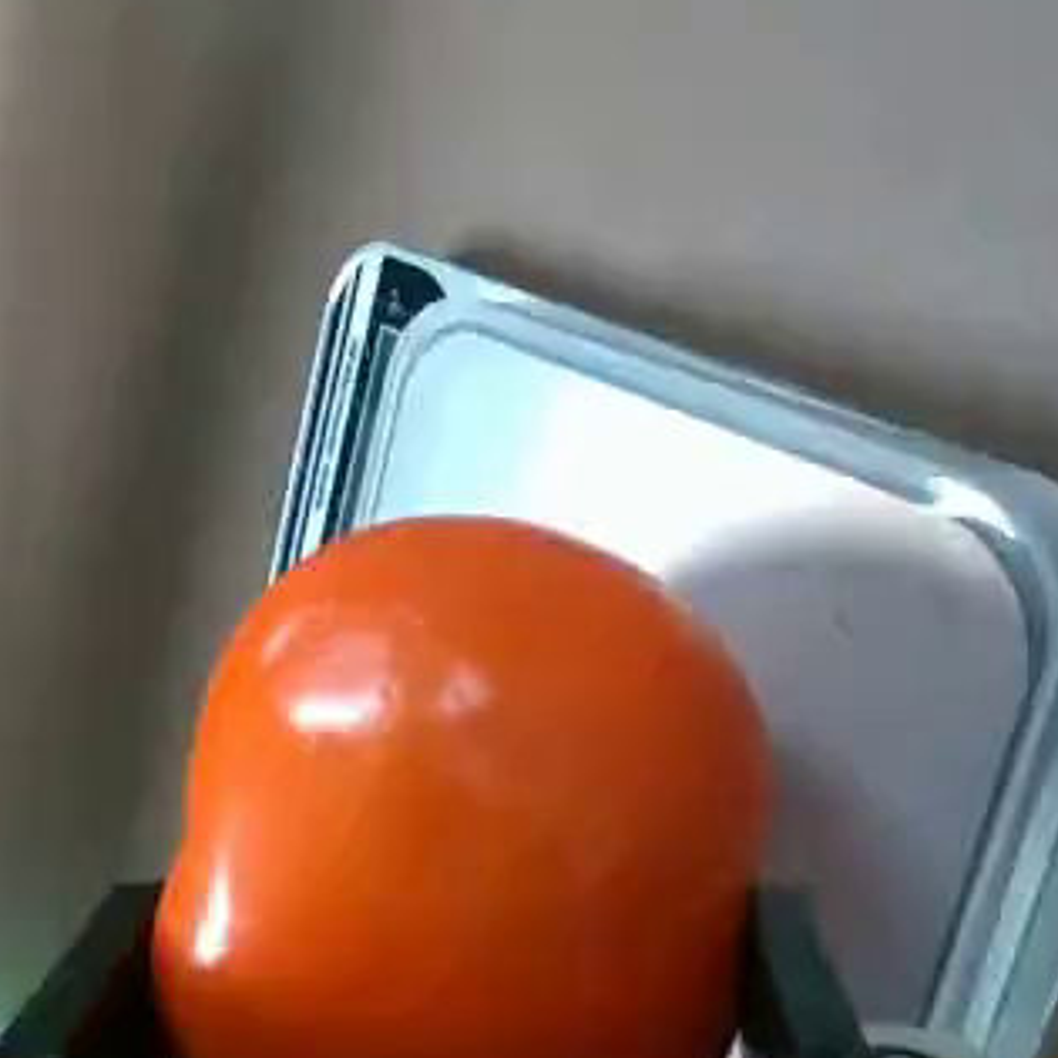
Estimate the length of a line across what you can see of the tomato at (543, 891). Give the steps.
True span ≈ 5.9 cm
Edge pixels: (187, 835), (744, 923)
Span in pixels = sqrt((744 - 187)^2 + (923 - 835)^2) = 564 px
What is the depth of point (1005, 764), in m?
0.16
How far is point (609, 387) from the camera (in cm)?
21.1
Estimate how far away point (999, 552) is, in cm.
16.0
